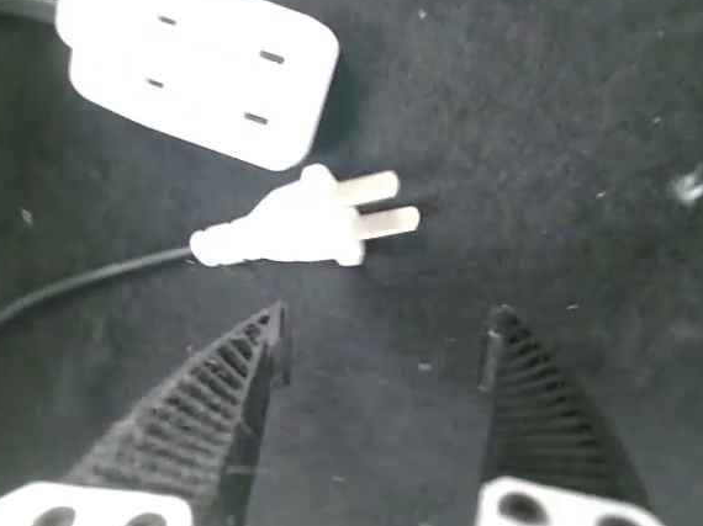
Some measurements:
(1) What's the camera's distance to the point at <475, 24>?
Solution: 119 millimeters
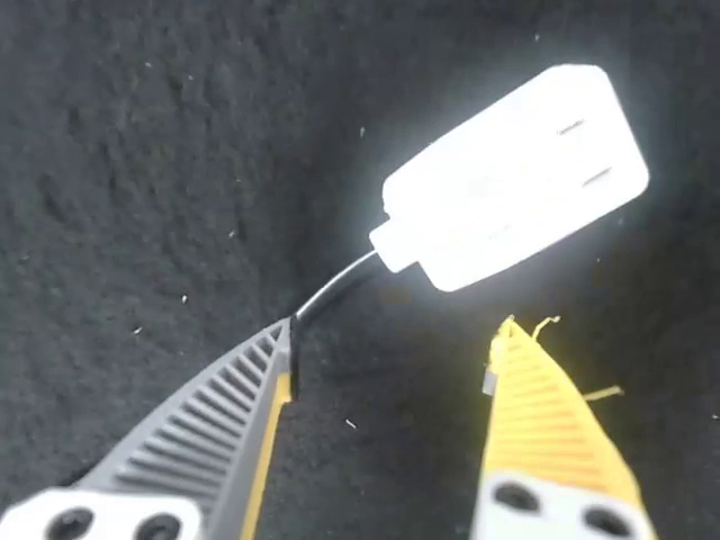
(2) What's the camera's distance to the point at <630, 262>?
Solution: 139 millimeters
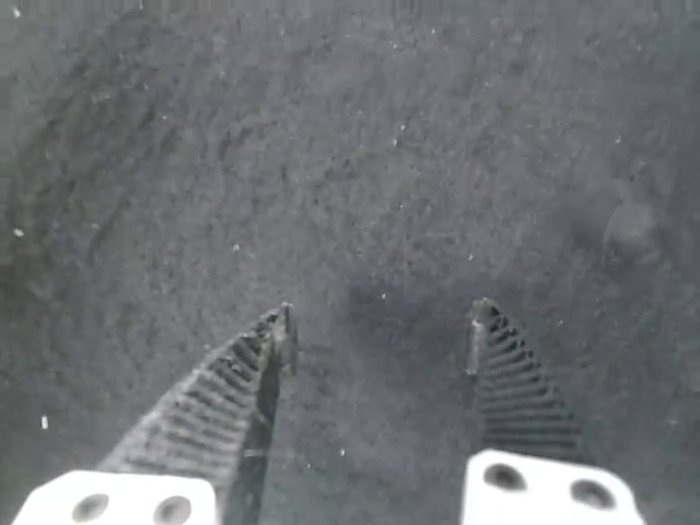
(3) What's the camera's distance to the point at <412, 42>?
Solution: 125 millimeters
